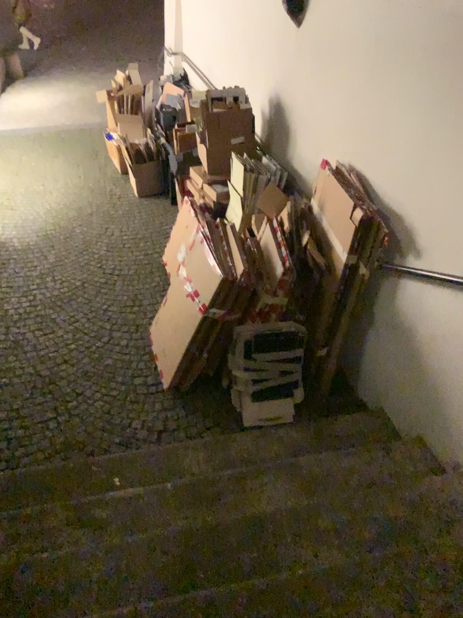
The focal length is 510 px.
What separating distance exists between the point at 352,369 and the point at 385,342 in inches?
20.1

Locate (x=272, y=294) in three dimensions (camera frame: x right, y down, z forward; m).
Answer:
(0.23, -0.04, 2.78)

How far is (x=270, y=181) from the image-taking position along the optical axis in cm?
322

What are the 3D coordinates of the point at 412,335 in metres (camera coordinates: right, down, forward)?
(0.85, 0.15, 2.39)

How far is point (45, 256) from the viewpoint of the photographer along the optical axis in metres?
4.39

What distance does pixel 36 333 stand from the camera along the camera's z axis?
3.56 metres

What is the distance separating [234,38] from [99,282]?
2.34 metres

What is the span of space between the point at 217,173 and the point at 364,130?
147 cm

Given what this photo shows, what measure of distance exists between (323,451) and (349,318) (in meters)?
0.75

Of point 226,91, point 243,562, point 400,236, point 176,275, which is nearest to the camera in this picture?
point 243,562

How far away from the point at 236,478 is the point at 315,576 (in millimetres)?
722

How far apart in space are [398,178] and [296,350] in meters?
1.08

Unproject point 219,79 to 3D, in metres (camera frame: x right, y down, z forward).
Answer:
(-0.11, -2.13, 4.89)

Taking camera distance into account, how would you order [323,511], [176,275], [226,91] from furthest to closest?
[226,91] → [176,275] → [323,511]

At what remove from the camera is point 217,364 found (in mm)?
3131

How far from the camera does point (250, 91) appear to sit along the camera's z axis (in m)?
4.03

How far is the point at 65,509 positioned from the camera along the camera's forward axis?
7.29 ft

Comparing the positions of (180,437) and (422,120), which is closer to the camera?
(422,120)

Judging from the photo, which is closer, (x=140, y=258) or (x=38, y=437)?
(x=38, y=437)

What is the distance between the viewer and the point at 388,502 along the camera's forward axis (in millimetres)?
2078

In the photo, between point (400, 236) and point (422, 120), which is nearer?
point (422, 120)

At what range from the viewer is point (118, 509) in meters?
2.20

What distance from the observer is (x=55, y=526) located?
2117 mm
